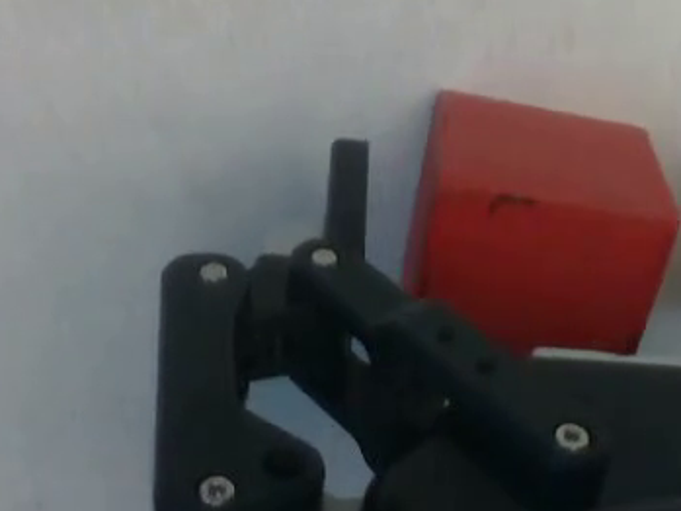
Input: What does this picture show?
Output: A black mechanical gripper with metal screws is next to a red block on a pale surface.
Input: What depth would a depth sensor at the camera report for the point at (47,84)?
Output: Estimated at 282 mm.
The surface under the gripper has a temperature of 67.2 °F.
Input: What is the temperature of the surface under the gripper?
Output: 67.2 °F
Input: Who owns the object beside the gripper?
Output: The photo can't tell me who owns it.
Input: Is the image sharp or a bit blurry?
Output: It is a bit blurry and lacks fine detail.
